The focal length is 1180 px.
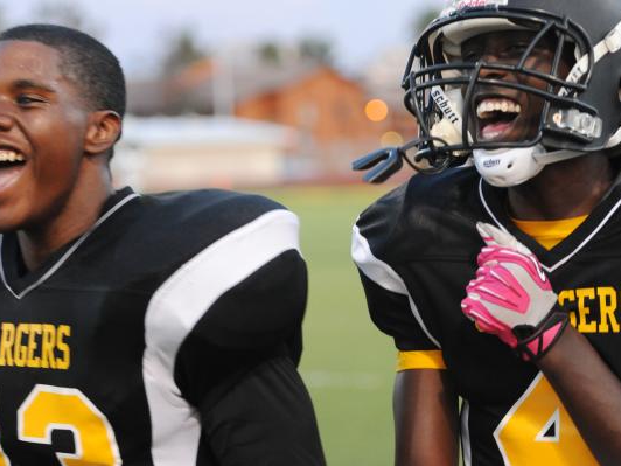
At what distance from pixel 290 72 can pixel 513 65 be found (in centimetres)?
6185

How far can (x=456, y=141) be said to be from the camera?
2.67 metres

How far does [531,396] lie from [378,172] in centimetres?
62

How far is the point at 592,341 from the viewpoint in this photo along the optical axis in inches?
97.8

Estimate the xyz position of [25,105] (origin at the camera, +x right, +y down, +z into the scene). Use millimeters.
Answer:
(-626, -279, 2592)

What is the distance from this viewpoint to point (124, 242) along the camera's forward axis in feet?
8.54

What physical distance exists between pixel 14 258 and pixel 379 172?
88cm

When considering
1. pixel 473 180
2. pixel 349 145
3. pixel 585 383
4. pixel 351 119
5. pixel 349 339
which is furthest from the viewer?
pixel 351 119

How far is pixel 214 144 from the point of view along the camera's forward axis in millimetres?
42771

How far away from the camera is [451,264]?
2.67 meters

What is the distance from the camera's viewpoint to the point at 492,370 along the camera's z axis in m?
2.62

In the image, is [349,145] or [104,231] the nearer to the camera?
[104,231]

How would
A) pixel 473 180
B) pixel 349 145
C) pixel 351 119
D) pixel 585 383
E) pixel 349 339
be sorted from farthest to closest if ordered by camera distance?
pixel 351 119 > pixel 349 145 > pixel 349 339 > pixel 473 180 > pixel 585 383

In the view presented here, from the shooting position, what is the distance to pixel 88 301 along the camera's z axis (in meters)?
2.56

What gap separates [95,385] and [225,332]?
33cm

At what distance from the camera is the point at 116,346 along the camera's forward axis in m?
2.52

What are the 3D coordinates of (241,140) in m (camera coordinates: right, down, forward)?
(-2.52, -3.34, 42.84)

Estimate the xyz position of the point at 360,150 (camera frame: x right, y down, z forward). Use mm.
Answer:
(1887, -3152, 44943)

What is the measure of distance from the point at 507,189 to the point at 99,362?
1.01 m

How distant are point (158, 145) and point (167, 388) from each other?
1556 inches

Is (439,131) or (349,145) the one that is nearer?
(439,131)

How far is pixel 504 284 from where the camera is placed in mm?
2376

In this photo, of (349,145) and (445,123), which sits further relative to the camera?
(349,145)
